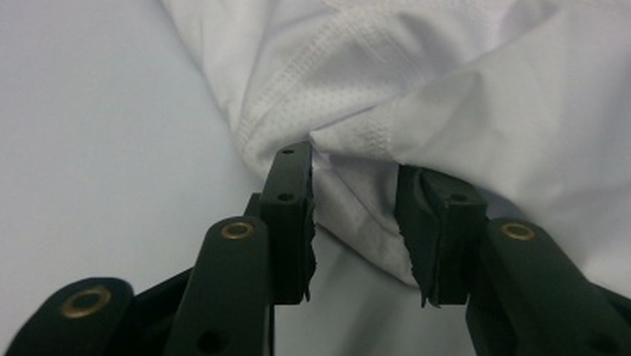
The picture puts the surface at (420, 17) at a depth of 103 mm.
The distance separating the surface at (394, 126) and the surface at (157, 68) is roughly 103 mm.
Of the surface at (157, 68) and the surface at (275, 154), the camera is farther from the surface at (157, 68).
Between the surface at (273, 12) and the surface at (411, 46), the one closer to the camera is the surface at (411, 46).
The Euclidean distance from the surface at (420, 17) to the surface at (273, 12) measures 51 mm.
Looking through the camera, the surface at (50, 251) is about 127 mm away.
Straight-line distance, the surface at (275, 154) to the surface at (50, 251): 86 mm.
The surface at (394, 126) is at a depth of 95 mm.
